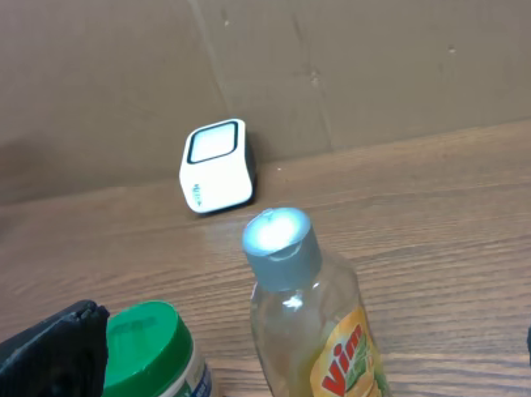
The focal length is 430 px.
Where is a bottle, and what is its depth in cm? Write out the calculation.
Pixel: (311, 332)
Edges: (253, 329), (360, 298)
Size in the image = sqrt((360 - 253)^2 + (329 - 298)^2) = 111 px
True size ≈ 5.2 cm
Depth = focal length * true size / size in the image = 430 * 5.2 / 111 = 20.1 cm
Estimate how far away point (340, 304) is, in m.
0.19
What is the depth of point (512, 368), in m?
0.27
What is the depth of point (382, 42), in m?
0.56
